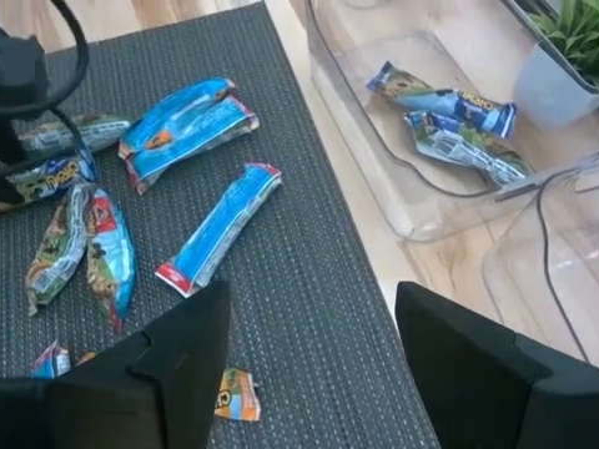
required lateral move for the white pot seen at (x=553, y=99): right
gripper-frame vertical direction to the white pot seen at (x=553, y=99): up
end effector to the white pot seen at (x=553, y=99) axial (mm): 273
